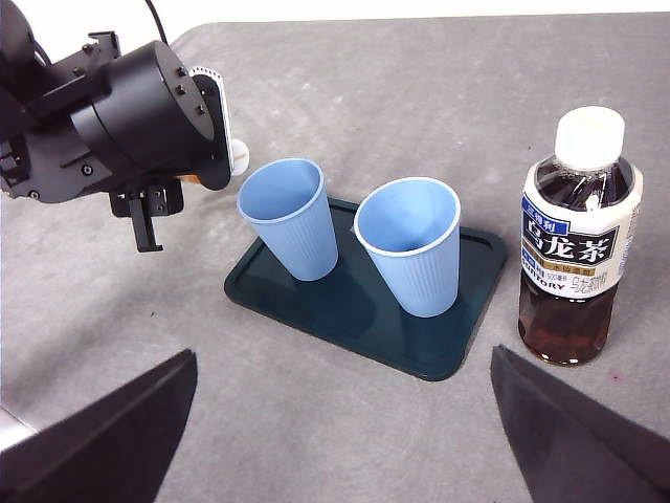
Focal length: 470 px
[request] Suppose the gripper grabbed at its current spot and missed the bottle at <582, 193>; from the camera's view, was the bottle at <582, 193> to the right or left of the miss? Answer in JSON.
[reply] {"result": "right"}
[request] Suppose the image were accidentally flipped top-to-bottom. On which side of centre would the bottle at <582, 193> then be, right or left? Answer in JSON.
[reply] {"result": "right"}
